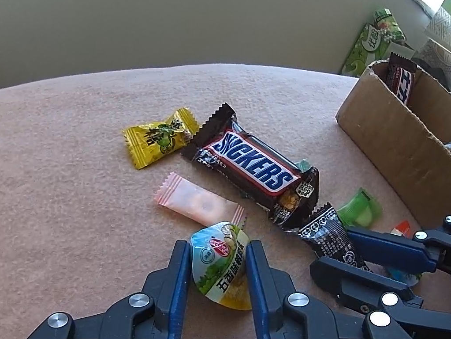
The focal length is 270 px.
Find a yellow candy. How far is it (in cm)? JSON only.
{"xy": [151, 141], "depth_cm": 15.8}
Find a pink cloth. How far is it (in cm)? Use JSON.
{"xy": [14, 209], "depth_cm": 11.7}
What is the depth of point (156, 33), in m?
0.538
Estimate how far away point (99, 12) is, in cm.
44.2
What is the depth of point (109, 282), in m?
0.112
